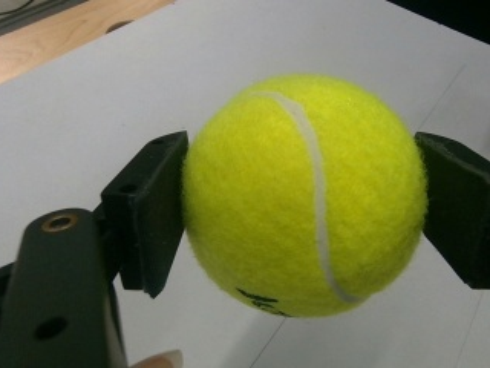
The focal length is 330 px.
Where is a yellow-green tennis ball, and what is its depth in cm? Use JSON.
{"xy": [303, 175], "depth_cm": 7.6}
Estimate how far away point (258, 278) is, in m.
0.084
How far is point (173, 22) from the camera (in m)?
0.348
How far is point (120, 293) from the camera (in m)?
0.190
